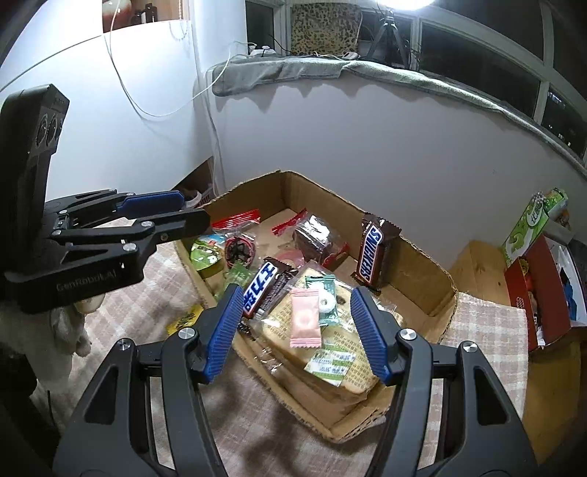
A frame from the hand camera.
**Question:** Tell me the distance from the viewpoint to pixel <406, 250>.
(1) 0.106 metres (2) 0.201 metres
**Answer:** (2)

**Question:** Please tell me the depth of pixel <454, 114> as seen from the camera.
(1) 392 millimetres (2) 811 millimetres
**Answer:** (1)

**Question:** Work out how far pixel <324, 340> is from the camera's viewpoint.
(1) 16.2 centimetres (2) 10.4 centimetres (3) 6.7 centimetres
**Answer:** (1)

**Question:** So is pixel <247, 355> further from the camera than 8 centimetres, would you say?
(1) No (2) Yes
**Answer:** (2)

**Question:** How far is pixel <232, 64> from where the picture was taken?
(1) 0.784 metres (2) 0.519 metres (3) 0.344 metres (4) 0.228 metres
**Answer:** (2)

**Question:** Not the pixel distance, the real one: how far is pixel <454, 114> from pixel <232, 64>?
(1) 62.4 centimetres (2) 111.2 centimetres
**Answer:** (1)

